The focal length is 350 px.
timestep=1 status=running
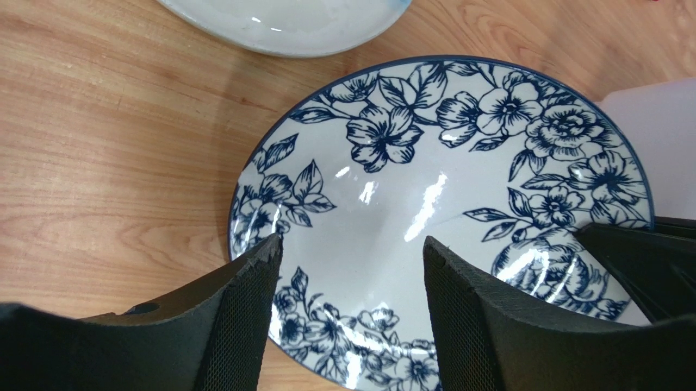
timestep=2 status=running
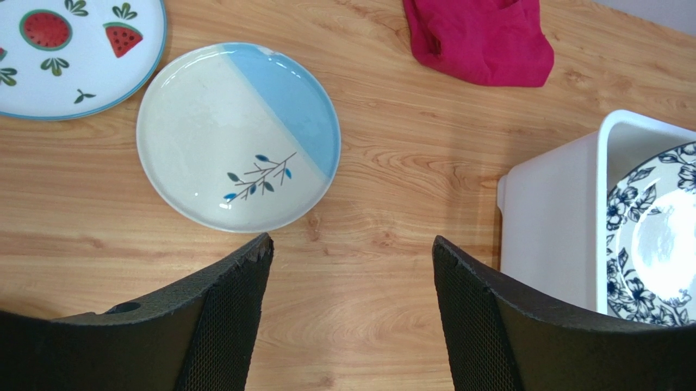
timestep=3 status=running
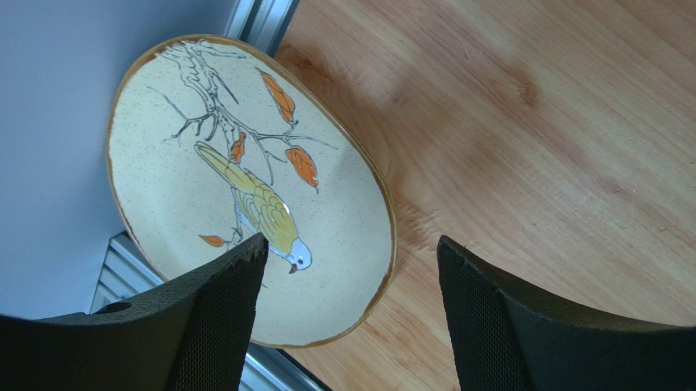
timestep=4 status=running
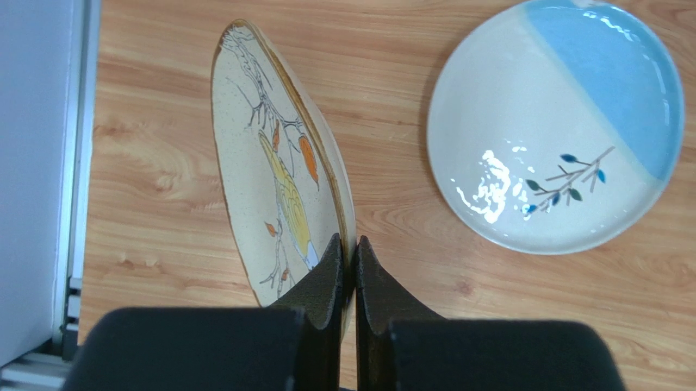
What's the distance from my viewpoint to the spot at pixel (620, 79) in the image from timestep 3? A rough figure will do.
Somewhere near 5 inches.
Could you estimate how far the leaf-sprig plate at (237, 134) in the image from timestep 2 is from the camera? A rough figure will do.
The camera is 15 inches from the leaf-sprig plate at (237, 134) in the image from timestep 2.
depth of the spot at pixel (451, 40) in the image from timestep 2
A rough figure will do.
Close to 17 inches.
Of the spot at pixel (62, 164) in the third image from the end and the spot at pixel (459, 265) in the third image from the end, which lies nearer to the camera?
That would be the spot at pixel (459, 265) in the third image from the end.
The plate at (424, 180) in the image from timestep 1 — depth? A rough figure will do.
Around 7 inches.
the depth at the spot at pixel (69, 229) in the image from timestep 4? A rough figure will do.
It's 13 inches away.
